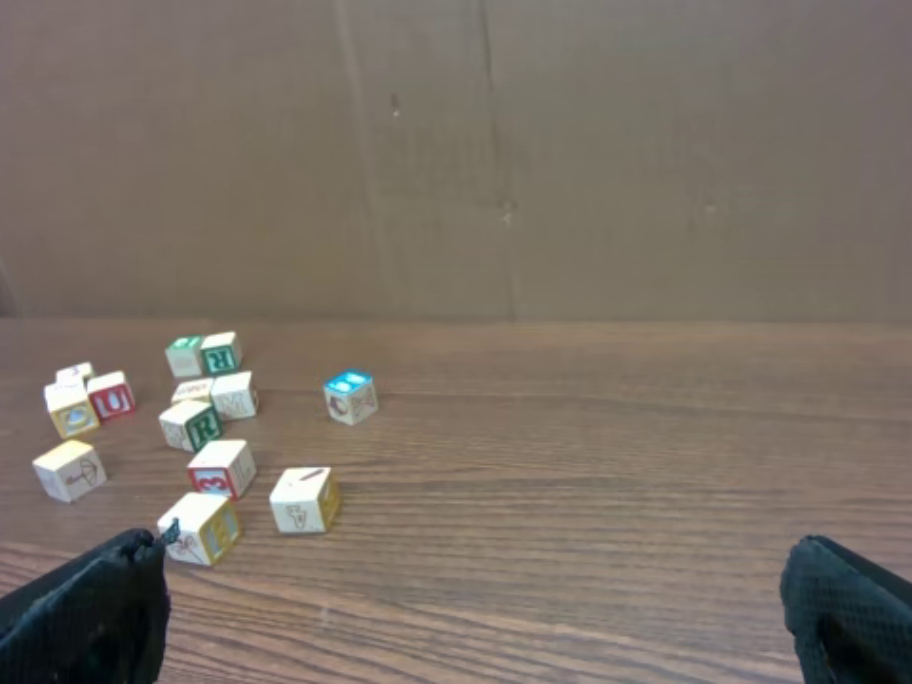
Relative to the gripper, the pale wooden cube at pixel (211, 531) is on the left.
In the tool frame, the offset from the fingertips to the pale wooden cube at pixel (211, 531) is 0.167 m left, 0.185 m down and 0.213 m forward.
